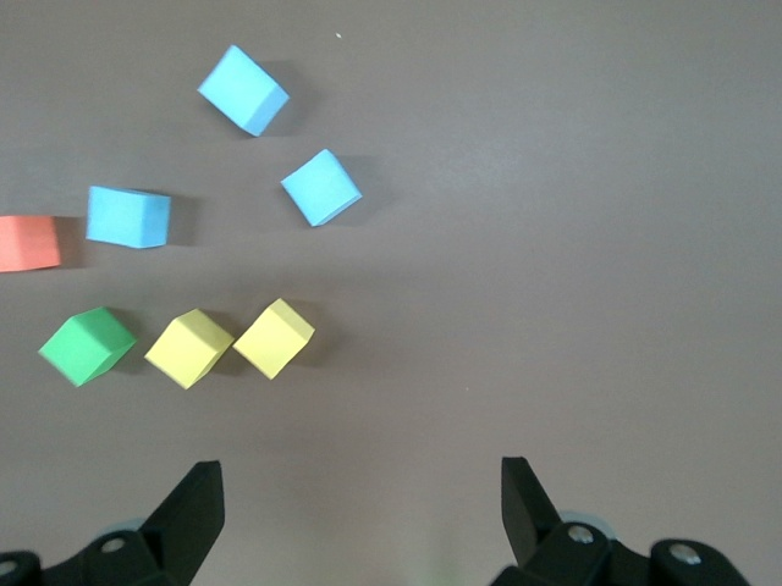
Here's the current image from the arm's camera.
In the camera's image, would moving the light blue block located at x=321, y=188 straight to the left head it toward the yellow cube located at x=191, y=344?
yes

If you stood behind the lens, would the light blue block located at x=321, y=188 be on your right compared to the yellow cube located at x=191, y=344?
yes

